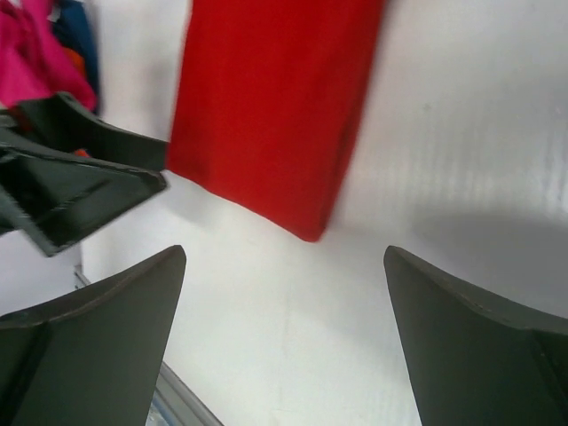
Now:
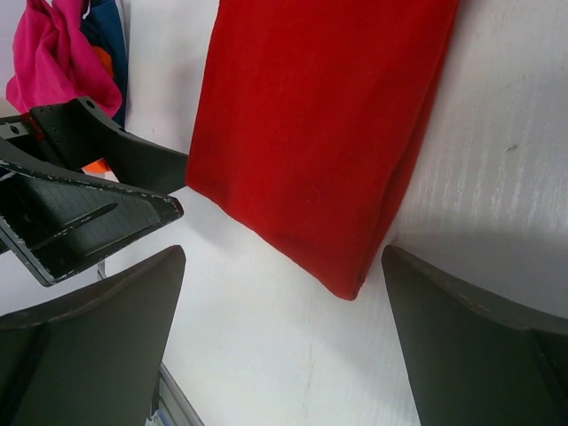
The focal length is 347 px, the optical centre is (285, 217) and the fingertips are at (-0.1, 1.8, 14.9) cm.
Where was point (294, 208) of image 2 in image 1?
[264, 174]
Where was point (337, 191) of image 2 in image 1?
[300, 155]
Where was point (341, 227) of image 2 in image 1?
[304, 185]
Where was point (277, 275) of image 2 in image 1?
[252, 238]
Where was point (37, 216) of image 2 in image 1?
[38, 193]
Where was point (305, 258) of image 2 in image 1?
[276, 215]
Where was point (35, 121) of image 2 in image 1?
[23, 113]
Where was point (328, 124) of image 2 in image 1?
[291, 102]
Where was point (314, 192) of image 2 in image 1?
[281, 158]
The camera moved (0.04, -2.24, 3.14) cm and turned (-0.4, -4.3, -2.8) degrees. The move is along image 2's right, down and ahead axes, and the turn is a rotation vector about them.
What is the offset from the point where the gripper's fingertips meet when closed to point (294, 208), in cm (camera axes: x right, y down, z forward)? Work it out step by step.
Match in image 1: (264, 174)
Lens distortion: small
With the camera's turn undone = (264, 174) rotated by (0.4, 4.3, 2.8) degrees = (292, 171)
Shift in y = 171 - 208 = -37 px
Pixels from centre = 171 - 217 = -46 px
Depth = (focal length * move down - pixels from centre * move ahead) / shift = (347 * (-2.24) - (-46) * 3.14) / (-37) = (-777.28 - (-144.44)) / (-37) = -632.84 / (-37) = 17.1 cm
Right of the camera = (x - centre x) * depth / focal length = (294 - 285) * 17.1 / 347 = 0.4 cm
Down from the camera = (y - centre y) * depth / focal length = (208 - 217) * 17.1 / 347 = -0.4 cm
Offset = (right, down, depth) - fingertips = (0.4, -0.4, 17.1) - (-0.1, 1.8, 14.9) = (0.5, -2.2, 2.2) cm
If I closed now, would that point be between the fingertips? no
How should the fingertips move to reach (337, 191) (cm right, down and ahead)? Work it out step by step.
Match in image 1: (300, 155)
Lens distortion: small
With the camera's turn undone = (300, 155) rotated by (0.4, 4.3, 2.8) degrees = (329, 154)
Shift in y = 154 - 191 = -37 px
Pixels from centre = 154 - 217 = -63 px
Depth = (focal length * move down - pixels from centre * move ahead) / shift = (347 * (-2.24) - (-63) * 3.14) / (-37) = (-777.28 - (-197.82)) / (-37) = -579.46 / (-37) = 15.7 cm
Right of the camera = (x - centre x) * depth / focal length = (337 - 285) * 15.7 / 347 = 2.4 cm
Down from the camera = (y - centre y) * depth / focal length = (191 - 217) * 15.7 / 347 = -1.2 cm
Offset = (right, down, depth) - fingertips = (2.4, -1.2, 15.7) - (-0.1, 1.8, 14.9) = (2.5, -3.0, 0.8) cm
If I closed now, would that point be between the fingertips? no
